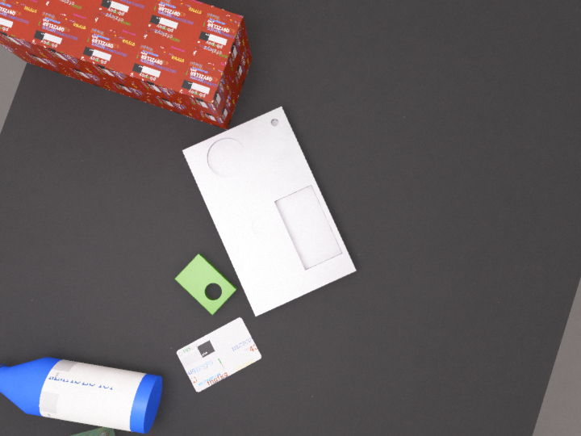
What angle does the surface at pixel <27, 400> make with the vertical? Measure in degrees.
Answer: 79°
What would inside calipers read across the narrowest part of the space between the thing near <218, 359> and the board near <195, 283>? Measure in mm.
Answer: 18mm
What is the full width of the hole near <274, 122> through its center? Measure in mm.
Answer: 9mm
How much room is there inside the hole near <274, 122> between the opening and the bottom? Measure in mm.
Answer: 8mm
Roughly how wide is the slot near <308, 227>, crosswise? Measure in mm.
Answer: 48mm
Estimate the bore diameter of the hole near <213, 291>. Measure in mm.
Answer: 20mm
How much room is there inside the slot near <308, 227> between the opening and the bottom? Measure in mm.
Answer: 11mm
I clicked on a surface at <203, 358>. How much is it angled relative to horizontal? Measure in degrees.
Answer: 0°
